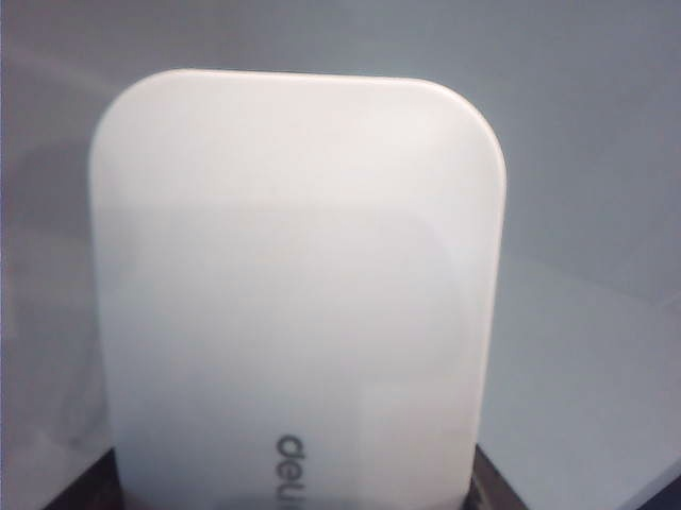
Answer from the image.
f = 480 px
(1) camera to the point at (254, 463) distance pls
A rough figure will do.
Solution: 8 centimeters
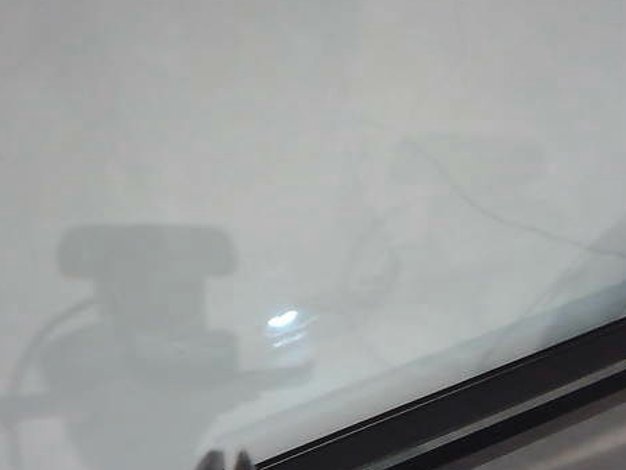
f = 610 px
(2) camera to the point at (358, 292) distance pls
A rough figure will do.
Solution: 39 centimeters
